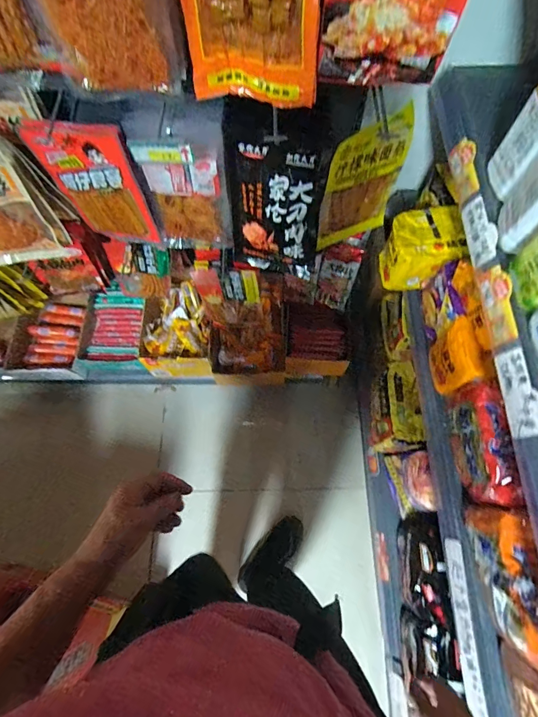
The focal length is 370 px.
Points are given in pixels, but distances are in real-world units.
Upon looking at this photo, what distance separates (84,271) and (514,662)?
4.319 feet

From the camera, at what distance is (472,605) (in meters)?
0.70

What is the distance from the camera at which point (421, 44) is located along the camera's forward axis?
0.45m

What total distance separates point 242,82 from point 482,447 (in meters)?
0.69

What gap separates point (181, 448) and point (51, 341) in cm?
59.5

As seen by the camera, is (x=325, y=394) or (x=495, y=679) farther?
(x=325, y=394)

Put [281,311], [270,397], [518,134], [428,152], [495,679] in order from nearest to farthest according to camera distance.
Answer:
[518,134] < [495,679] < [428,152] < [281,311] < [270,397]

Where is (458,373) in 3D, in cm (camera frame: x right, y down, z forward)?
(38.1, 3.0, 75.4)

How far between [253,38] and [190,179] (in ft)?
0.81

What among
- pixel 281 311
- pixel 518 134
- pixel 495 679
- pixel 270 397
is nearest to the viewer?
pixel 518 134

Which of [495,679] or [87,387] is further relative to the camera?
[87,387]

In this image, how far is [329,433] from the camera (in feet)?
4.59

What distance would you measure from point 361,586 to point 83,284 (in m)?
1.30

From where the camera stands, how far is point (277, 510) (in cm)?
130.7

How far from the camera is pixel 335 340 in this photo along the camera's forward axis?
1.21 meters

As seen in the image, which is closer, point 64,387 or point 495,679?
point 495,679

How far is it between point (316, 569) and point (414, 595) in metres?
0.41

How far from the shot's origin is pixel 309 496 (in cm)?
137.3

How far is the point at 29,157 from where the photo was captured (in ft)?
2.17

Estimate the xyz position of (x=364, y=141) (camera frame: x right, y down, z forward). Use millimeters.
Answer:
(150, -342, 591)

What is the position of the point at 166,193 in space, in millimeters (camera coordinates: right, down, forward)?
(-186, -299, 679)

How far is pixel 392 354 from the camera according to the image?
3.767ft

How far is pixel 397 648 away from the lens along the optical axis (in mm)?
1006
